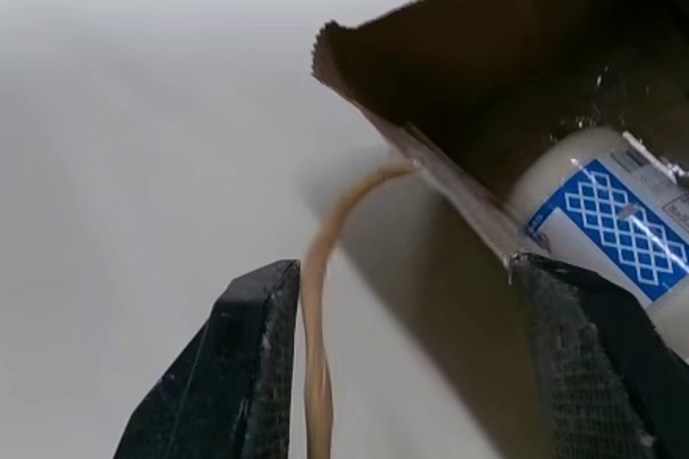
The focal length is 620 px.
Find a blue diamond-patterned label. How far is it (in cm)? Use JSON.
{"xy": [636, 238], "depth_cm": 16.6}
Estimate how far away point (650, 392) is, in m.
0.06
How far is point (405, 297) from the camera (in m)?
0.20
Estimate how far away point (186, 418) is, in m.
0.06
